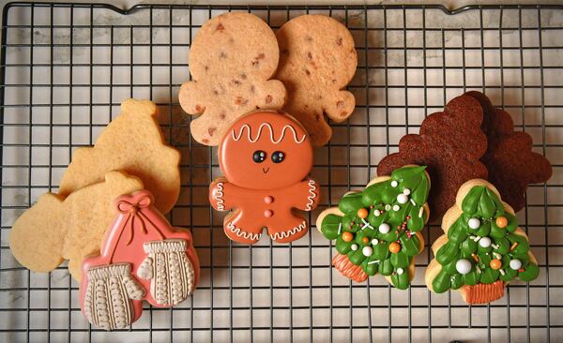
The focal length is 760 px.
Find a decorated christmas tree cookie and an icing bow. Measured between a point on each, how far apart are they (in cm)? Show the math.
Decorated christmas tree cookie: pixel (479, 246), depth ≈ 48.7 cm
Icing bow: pixel (136, 214), depth ≈ 48.8 cm
Offset across the image ≈ 22.2 cm
Depth offset = 48.8 - 48.7 = 0.1 cm
Distance = √(offset across the image² + depth offset²) = √(22.2² + 0.1²) = 22.2 cm
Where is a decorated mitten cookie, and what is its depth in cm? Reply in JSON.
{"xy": [138, 265], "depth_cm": 49.2}
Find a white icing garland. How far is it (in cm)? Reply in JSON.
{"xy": [271, 133], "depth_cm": 49.2}
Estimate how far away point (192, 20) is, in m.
0.54
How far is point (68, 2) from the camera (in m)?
0.54
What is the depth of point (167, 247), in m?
0.49
